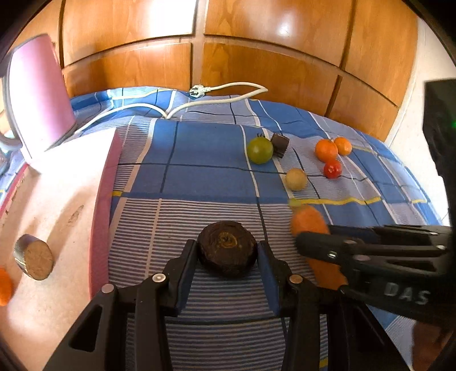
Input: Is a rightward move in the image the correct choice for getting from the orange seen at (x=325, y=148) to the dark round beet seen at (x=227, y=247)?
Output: no
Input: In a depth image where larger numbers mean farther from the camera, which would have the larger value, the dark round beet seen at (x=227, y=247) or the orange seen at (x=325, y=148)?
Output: the orange
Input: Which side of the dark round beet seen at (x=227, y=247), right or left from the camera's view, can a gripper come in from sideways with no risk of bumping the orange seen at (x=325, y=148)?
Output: left
